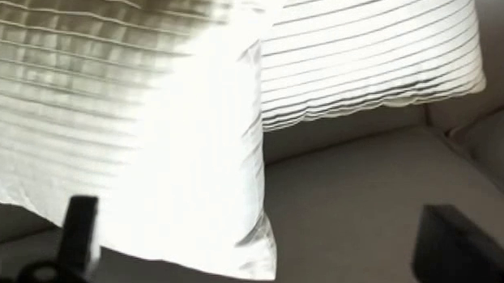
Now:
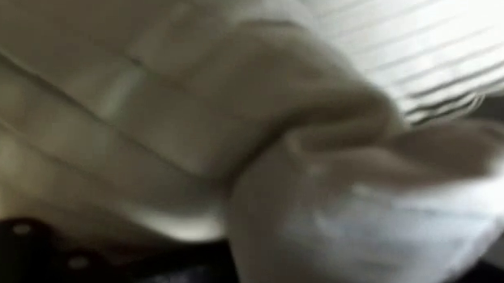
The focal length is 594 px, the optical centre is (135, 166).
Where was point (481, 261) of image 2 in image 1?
on the gripper
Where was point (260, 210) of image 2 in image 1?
moved
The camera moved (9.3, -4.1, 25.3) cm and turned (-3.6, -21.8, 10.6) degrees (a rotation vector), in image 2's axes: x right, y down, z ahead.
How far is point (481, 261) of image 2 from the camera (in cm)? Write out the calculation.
In image 1: it moves with the camera, so can't triangulate
Depth by eye ≈ 11.8 cm
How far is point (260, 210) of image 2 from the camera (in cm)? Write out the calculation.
In image 1: it moved, so can't triangulate
Depth by eye ≈ 11.2 cm
